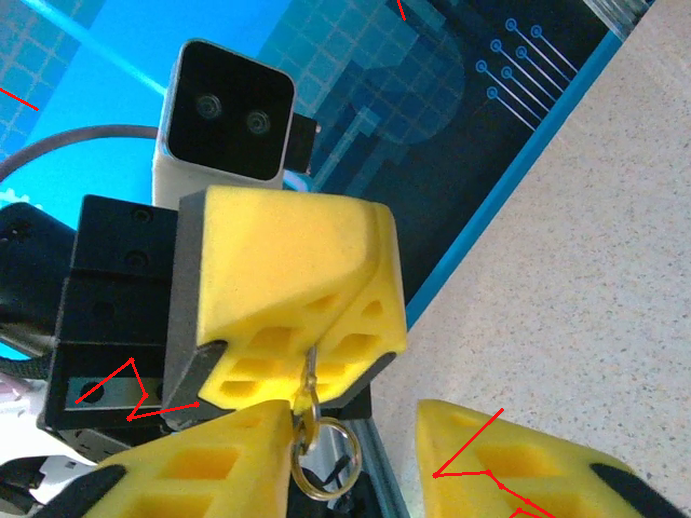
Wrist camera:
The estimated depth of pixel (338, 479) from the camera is 21 in.
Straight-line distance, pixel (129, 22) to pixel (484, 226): 23 in.
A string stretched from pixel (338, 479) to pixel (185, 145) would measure 20 in.
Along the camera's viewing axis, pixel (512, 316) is 19 in out.
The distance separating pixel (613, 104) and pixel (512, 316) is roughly 12 in.
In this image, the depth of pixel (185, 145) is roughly 6 in.
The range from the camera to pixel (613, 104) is 21 in.
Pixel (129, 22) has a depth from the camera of 22 in.
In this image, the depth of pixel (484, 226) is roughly 26 in.
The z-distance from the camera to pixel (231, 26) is 23 in.
